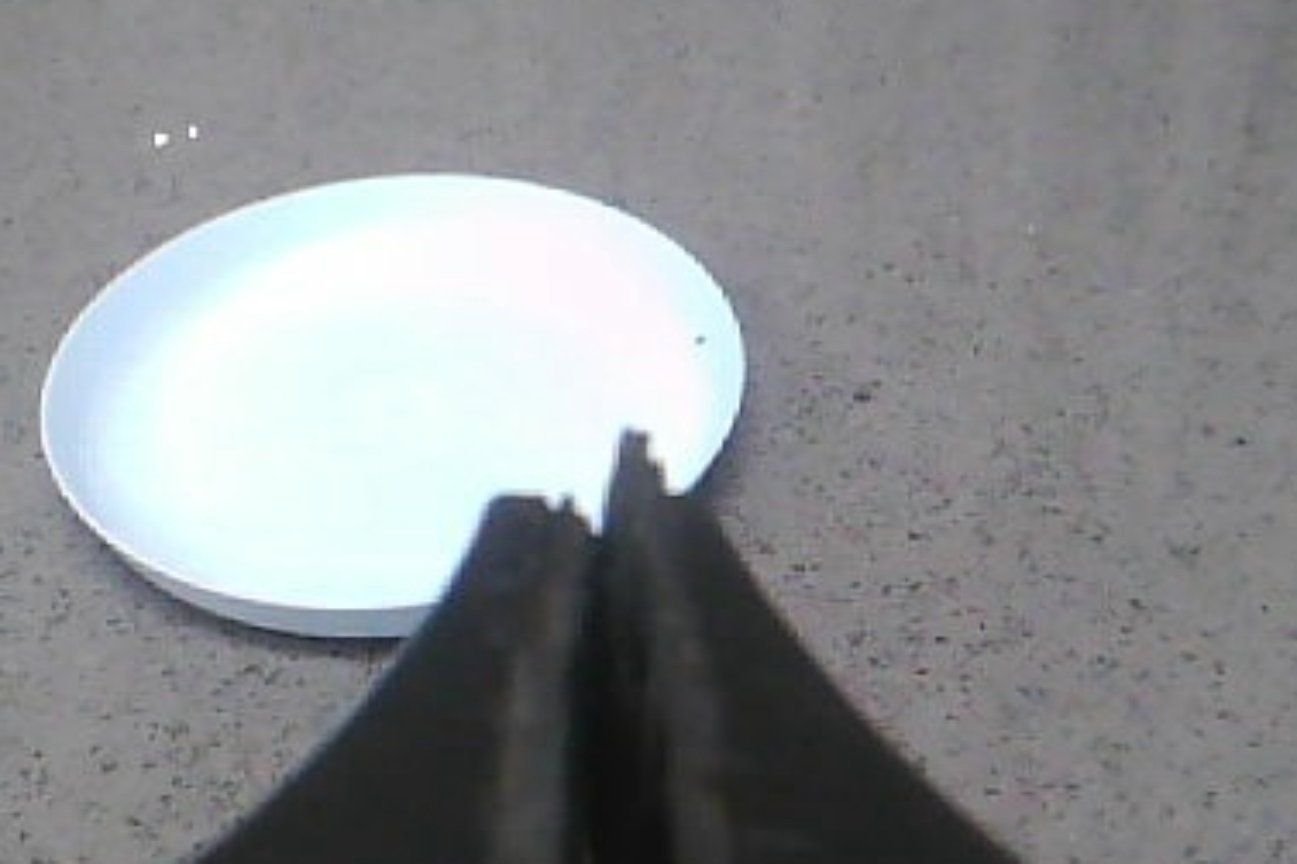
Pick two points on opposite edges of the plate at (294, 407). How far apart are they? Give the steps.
True size: about 18.3 cm
Edges: (100, 535), (667, 237)
Apparent size = sqrt((667 - 100)^2 + (535 - 237)^2) = 641 px
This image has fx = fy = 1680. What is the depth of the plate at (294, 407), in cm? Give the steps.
Distance from the camera = focal length * true size / apparent size = 1680 * 18.3 / 641 = 48.0 cm
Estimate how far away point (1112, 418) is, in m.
0.459
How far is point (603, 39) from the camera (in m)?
0.661
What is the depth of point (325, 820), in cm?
7.6
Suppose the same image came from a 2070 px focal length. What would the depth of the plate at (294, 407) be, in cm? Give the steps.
Distance from the camera = focal length * true size / apparent size = 2070 * 18.3 / 641 = 59.1 cm
